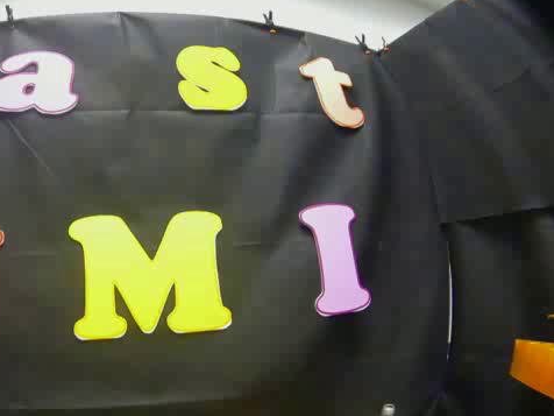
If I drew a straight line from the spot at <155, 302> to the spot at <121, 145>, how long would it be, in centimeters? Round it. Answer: 40 centimeters
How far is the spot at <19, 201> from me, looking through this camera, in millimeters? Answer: 616 millimeters
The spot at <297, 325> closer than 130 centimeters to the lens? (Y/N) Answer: Y
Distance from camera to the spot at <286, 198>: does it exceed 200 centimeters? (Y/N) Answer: N
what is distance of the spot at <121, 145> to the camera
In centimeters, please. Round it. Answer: 76 centimeters
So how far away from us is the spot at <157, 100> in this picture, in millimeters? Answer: 847 millimeters
